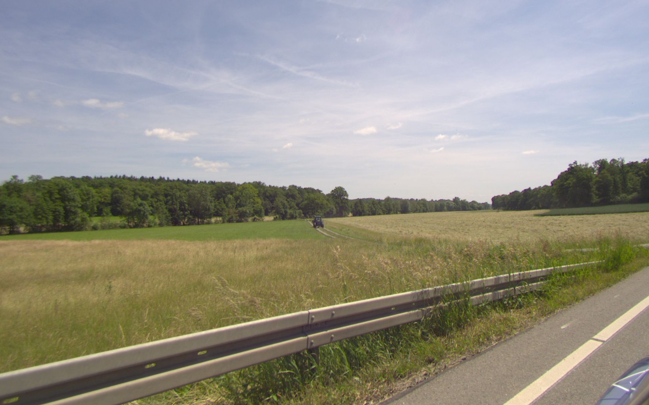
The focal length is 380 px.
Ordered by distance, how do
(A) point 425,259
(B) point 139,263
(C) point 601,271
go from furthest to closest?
(B) point 139,263, (A) point 425,259, (C) point 601,271

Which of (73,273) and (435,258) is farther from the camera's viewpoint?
(73,273)

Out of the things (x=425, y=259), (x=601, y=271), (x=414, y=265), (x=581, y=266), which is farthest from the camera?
(x=425, y=259)

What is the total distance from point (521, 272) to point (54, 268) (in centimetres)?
2782

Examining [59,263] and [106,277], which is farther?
[59,263]

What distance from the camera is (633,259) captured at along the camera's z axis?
860 centimetres

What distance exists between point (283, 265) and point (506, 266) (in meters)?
12.0

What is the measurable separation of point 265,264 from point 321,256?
12.7 ft

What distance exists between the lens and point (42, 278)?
2093 cm

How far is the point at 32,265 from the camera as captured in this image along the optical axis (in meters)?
26.3

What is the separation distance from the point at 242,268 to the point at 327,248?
10856mm

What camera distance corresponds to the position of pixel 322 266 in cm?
2226

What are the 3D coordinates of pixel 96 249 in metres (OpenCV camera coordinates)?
(-24.08, 4.78, 39.83)

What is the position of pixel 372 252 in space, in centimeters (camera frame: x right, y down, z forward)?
(362, 366, 2876)

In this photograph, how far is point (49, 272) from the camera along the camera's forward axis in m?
23.4

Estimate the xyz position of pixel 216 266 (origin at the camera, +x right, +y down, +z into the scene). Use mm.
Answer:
(-6627, 3780, 23241)

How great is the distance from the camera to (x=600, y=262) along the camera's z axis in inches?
291

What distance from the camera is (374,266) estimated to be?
21033 millimetres

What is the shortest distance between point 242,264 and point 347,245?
516 inches

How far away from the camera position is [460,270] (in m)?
17.4

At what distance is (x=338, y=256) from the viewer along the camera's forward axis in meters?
28.4

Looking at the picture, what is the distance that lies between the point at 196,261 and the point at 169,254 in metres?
7.04

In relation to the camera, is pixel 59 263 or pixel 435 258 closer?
pixel 435 258
